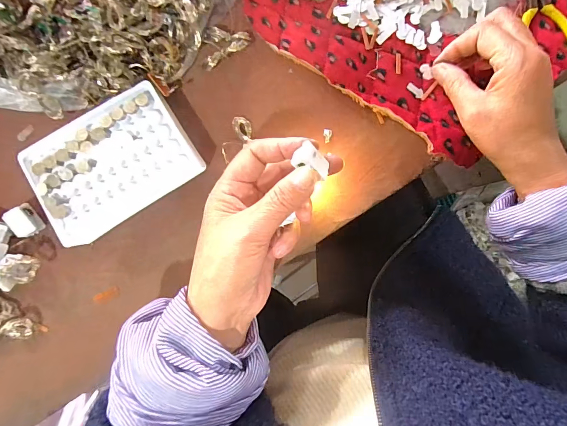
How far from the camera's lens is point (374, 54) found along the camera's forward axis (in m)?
0.307

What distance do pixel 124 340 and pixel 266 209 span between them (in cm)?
13.8

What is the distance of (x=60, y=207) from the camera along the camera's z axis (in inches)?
11.97

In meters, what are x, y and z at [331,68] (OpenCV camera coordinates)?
(0.049, -0.141, 0.310)

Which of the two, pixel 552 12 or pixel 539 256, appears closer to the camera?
pixel 539 256

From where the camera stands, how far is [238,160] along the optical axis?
25.1 cm

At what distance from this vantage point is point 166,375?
0.746ft

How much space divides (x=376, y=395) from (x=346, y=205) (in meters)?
0.157

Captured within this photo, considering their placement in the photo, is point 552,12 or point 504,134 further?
point 552,12

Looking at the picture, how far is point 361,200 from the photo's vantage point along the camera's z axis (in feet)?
1.006

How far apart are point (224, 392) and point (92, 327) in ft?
0.543

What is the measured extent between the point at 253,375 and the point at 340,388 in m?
0.085

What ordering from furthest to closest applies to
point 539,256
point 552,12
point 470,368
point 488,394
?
1. point 552,12
2. point 539,256
3. point 470,368
4. point 488,394

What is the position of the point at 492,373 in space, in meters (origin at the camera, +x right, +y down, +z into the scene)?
(0.139, 0.105, 0.208)

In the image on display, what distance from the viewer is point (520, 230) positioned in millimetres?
241

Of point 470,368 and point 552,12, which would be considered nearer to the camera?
point 470,368

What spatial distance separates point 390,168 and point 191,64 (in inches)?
8.62

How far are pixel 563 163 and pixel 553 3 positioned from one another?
18.6cm

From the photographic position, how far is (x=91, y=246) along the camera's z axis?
0.332 meters

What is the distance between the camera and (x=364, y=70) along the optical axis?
0.308m

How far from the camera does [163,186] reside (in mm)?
303

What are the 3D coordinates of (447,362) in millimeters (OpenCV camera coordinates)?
(116, 104, 224)

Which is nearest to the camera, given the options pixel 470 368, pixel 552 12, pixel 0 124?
pixel 470 368
